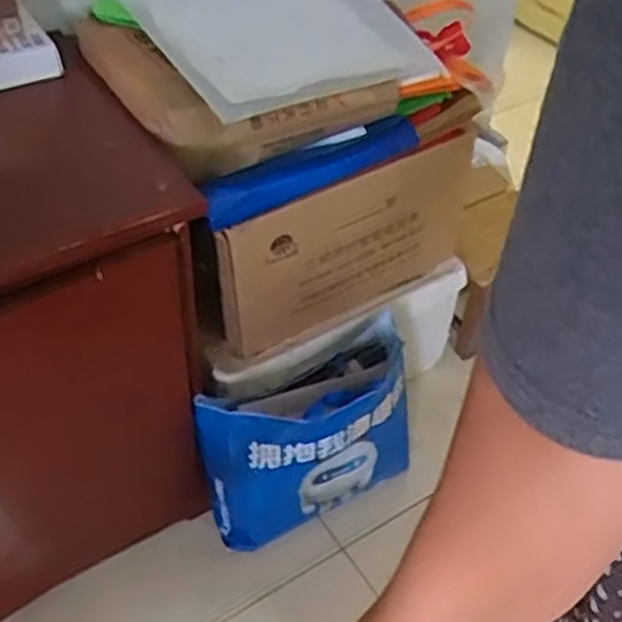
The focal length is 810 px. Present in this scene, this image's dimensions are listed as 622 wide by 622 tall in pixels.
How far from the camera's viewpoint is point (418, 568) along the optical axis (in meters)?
0.312

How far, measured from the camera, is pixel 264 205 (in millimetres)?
1118

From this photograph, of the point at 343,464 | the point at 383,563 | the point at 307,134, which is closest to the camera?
the point at 307,134

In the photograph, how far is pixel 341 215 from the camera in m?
1.232

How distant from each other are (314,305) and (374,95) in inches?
13.80

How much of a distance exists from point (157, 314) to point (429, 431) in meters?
0.804

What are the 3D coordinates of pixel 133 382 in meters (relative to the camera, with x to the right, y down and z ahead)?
(-0.246, 0.099, 1.141)

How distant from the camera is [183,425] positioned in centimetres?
127.0

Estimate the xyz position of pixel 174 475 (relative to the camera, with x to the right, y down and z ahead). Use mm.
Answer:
(-221, 267, 1324)

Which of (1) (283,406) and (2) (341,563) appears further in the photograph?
(2) (341,563)

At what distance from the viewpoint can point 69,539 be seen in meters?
1.250

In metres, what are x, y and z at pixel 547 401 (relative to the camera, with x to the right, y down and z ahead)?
(0.072, 0.028, 0.242)

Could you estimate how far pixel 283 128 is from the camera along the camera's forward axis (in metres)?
1.099

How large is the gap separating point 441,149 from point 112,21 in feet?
1.732

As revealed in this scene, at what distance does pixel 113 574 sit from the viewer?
4.294 feet

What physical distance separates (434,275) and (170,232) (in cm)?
62.3

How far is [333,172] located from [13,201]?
488 millimetres

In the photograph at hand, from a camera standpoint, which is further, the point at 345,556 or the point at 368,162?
the point at 345,556

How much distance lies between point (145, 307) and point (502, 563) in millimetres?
811

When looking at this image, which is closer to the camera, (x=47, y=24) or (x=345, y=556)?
(x=47, y=24)

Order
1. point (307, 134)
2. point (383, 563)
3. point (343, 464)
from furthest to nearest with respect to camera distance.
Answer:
point (383, 563), point (343, 464), point (307, 134)

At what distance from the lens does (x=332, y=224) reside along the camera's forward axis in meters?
1.231

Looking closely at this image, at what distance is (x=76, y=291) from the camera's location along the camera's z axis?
935 millimetres
